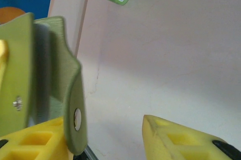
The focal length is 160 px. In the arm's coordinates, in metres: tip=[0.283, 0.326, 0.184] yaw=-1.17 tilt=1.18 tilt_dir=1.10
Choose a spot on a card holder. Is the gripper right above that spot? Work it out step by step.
Card holder: pixel (37, 76)
Where the gripper would land: (237, 120)
Offset right in the picture ≈ -0.019 m
Offset up in the picture ≈ 0.025 m
Picture right, in the arm's axes = (cos(yaw), sin(yaw)) = (cos(-1.17), sin(-1.17)) = (0.390, -0.921)
Picture up, in the arm's axes = (-sin(yaw), cos(yaw)) = (0.921, 0.390)
Move = offset right × picture right + offset up × picture up = -0.019 × (0.390, -0.921) + 0.025 × (0.921, 0.390) = (0.016, 0.027) m
Target = tip + move = (0.283, 0.326) + (0.016, 0.027) = (0.299, 0.353) m
Distance to move = √(0.016² + 0.027²) = 0.031 m
Lined up (within 0.02 m)? 0.031 ≥ 0.02, so no
